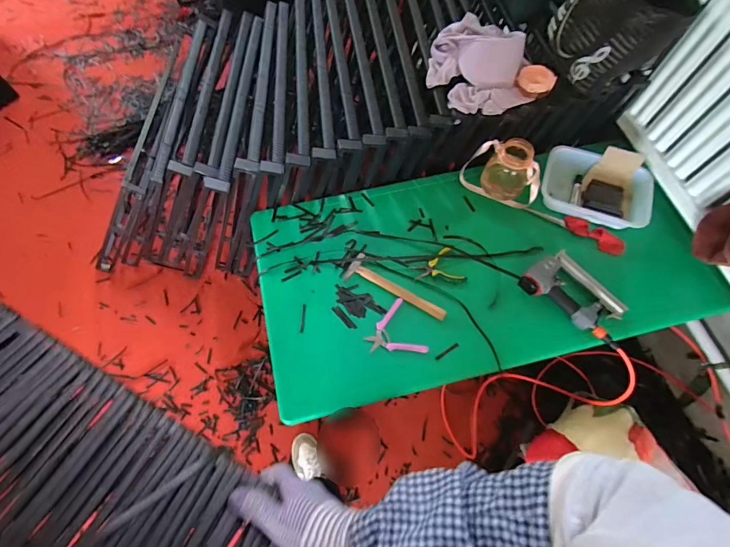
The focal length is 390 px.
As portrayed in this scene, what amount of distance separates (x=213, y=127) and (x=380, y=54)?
509 millimetres

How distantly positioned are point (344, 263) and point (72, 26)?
2103mm

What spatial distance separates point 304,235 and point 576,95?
0.807m

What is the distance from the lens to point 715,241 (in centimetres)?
95.0

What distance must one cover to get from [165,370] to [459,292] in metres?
1.039

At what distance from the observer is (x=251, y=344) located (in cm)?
140.9

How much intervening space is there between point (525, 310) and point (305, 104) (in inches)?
30.83

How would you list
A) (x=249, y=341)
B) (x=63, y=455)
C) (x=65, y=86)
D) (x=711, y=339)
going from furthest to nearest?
(x=65, y=86)
(x=249, y=341)
(x=711, y=339)
(x=63, y=455)

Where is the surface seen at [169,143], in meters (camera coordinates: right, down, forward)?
(-0.542, -0.360, 1.092)

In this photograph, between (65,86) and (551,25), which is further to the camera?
(65,86)

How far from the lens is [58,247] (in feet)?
5.045

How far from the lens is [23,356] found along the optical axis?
394mm

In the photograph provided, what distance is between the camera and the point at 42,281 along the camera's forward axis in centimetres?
147.9

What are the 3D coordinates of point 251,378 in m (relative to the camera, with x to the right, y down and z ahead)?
(-0.391, 0.361, 1.358)

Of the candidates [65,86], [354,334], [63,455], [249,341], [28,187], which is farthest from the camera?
[65,86]

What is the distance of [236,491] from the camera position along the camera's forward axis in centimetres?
40.4

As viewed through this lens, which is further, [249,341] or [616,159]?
[249,341]

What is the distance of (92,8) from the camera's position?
2.051 m

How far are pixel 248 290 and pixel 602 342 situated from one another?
1143 mm

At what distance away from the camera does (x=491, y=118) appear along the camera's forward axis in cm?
100.2

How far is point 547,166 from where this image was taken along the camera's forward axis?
3.550 ft

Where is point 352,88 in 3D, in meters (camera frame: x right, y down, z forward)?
(-0.035, -0.501, 1.065)

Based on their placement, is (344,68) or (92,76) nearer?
(344,68)
